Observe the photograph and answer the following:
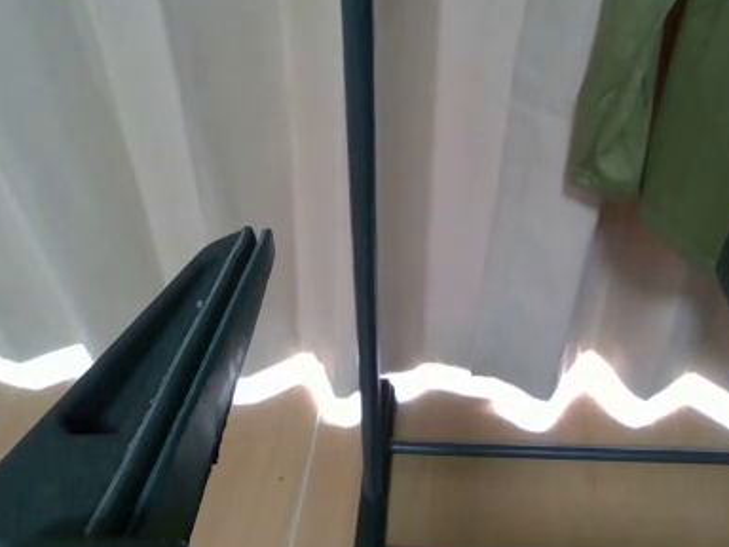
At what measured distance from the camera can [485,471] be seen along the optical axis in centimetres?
81.4

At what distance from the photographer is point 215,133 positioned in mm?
660

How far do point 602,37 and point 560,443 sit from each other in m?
0.557

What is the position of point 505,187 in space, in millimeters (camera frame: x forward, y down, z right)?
(683, -99, 160)

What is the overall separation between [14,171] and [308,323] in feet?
1.254

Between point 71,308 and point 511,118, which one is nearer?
point 511,118

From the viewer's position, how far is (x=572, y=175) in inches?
23.35

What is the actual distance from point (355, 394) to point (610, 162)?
1.647 ft

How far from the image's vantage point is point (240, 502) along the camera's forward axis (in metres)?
0.810

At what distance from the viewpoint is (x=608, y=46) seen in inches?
19.89

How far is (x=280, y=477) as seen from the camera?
0.833m

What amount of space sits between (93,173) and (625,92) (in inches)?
23.22

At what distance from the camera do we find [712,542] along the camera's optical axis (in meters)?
0.709

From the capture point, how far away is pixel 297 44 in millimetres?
590

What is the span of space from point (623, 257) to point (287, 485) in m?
0.520

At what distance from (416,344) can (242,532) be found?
337mm

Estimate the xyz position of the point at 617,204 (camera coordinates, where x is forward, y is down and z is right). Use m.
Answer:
(0.640, -0.076, 0.275)

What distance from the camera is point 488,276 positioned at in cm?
77.5

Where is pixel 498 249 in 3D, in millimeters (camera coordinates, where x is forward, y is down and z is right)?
(739, -30, 163)
